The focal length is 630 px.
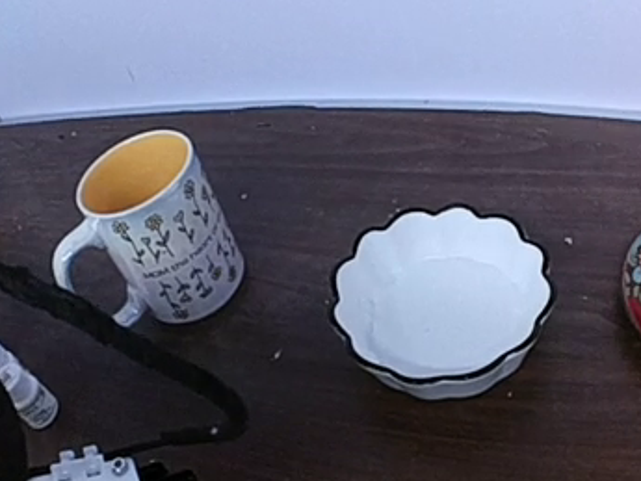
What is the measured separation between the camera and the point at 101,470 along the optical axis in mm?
237

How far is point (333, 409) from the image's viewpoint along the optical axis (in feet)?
1.277

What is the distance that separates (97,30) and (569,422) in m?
0.656

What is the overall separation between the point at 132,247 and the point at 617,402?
32.2 cm

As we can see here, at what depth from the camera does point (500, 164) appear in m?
0.512

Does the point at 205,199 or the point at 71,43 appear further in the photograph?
the point at 71,43

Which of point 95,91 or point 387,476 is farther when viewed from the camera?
point 95,91

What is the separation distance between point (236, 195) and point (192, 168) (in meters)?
0.157

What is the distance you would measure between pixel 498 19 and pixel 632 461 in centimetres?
39.6

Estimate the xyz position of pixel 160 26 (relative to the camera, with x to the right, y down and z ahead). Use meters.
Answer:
(-0.183, -0.237, 0.667)

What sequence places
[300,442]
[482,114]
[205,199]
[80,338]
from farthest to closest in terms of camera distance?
[482,114] > [80,338] > [205,199] > [300,442]

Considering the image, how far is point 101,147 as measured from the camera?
0.695 m

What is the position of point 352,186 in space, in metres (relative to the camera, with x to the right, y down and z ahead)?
(0.027, -0.046, 0.534)

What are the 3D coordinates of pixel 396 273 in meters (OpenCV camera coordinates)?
(0.053, 0.023, 0.433)

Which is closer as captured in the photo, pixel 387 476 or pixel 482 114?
pixel 387 476

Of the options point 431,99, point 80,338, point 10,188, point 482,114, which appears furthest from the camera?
point 10,188

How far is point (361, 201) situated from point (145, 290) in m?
0.190

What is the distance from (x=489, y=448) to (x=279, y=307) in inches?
7.38

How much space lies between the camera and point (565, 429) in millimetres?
337

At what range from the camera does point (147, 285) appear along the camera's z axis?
17.09 inches

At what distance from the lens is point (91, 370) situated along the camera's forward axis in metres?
0.464

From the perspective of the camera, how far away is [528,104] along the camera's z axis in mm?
572

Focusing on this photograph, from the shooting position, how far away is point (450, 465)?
34.2cm
